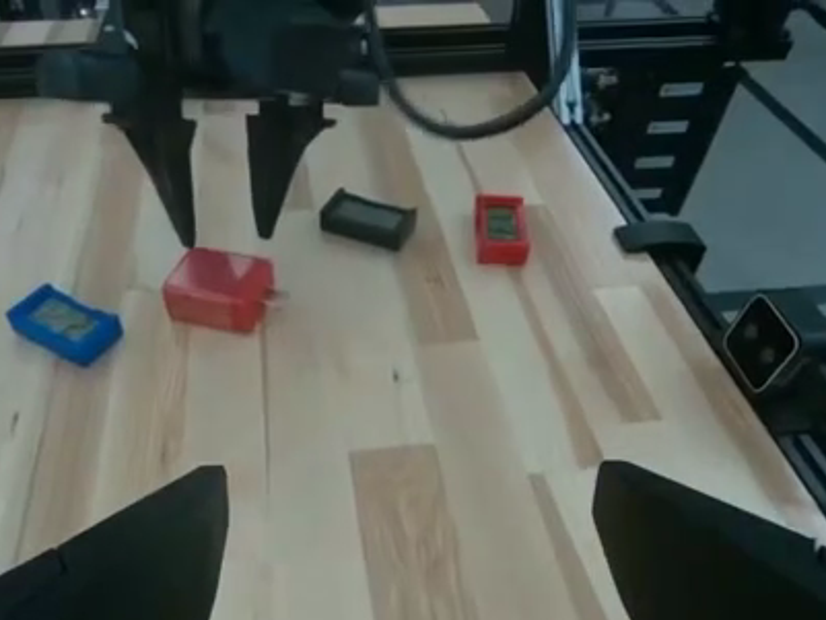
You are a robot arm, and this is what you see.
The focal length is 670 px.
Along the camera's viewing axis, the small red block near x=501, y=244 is 18 in out.
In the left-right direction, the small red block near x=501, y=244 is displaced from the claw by 3 in right.
